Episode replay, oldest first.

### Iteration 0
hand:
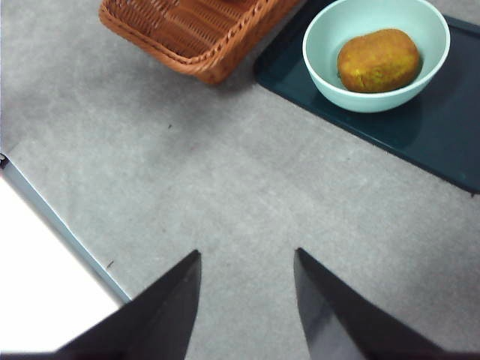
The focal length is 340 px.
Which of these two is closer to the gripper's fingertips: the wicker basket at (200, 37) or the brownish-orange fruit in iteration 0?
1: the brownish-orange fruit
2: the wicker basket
1: the brownish-orange fruit
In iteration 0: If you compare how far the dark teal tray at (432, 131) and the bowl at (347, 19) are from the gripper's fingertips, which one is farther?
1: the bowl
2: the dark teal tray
1: the bowl

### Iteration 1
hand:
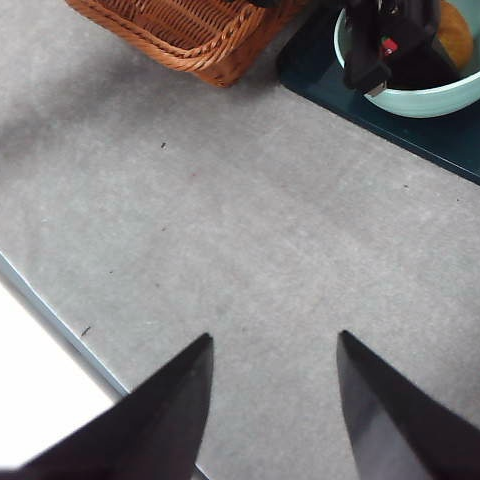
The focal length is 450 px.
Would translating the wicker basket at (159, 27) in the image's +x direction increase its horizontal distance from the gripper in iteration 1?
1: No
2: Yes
1: No
